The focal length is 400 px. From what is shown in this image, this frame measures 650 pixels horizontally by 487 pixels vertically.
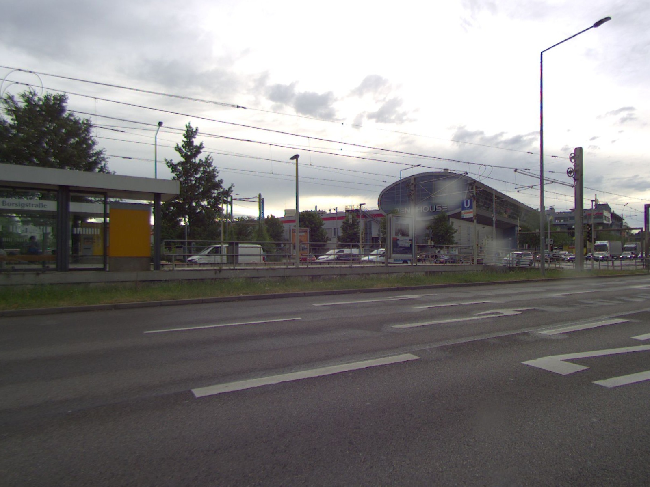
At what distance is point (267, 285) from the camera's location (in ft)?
39.7

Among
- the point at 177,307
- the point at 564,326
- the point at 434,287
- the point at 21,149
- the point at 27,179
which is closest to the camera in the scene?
the point at 564,326

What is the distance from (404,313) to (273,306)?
3.03 metres

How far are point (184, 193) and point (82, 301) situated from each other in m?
27.0

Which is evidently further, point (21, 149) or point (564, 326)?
point (21, 149)

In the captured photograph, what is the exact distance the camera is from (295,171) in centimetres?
1497

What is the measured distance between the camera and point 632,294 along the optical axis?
11.9 m

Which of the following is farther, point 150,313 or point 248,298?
point 248,298

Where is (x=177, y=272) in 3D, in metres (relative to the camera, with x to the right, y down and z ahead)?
(-4.58, 0.88, 12.59)

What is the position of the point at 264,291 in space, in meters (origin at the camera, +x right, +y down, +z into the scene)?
(-1.71, 1.30, 11.41)

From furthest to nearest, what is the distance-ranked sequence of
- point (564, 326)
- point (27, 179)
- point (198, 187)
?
point (198, 187) → point (27, 179) → point (564, 326)

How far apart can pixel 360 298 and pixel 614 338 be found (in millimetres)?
5795

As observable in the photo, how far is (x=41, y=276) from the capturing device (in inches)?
428

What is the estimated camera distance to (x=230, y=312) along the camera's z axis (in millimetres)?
8608

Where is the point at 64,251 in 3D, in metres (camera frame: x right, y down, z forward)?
(-7.12, 0.21, 11.19)

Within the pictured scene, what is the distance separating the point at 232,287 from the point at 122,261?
3366 millimetres

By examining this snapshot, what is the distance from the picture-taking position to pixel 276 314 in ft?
28.0

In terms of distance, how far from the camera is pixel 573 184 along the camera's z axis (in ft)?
77.7

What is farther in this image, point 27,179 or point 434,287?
point 434,287

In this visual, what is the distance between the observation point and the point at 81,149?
1202 inches

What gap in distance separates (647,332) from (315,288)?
8044 millimetres

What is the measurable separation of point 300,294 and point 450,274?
24.6 ft

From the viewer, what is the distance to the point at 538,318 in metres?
8.08
